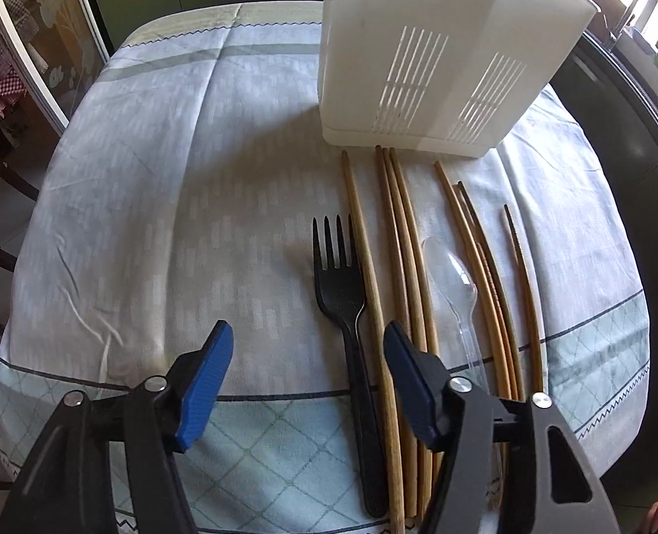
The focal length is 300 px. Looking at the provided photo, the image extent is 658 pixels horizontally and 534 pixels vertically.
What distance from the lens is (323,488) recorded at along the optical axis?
0.392 ft

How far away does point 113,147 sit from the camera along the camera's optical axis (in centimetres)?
16.5

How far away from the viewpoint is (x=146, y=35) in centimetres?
22.0

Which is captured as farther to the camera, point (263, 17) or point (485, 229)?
point (263, 17)

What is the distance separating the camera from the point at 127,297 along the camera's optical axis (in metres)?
0.136

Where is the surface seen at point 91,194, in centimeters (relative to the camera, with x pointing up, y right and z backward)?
(4.9, -16.3, -15.1)

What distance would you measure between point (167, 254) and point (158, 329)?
0.042 metres

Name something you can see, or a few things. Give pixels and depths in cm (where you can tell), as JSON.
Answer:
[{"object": "clear plastic spoon", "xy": [454, 279]}, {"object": "black plastic fork", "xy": [348, 304], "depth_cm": 14.9}, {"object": "tablecloth", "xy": [165, 178], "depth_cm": 16.2}, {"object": "white slotted utensil holder", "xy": [430, 58], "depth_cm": 11.2}]

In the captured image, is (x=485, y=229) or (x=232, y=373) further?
(x=485, y=229)

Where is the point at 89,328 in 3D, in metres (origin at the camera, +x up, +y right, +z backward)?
(-0.038, -0.135, -0.126)

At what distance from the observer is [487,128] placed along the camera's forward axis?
163 mm

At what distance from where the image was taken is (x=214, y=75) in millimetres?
198

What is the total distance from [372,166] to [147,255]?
5.79 inches

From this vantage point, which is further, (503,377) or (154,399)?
(503,377)

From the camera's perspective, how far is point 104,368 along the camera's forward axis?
12.1 centimetres

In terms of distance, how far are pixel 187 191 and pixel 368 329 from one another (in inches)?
5.15

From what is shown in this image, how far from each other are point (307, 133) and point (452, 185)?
0.105m

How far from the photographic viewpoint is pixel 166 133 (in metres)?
0.173
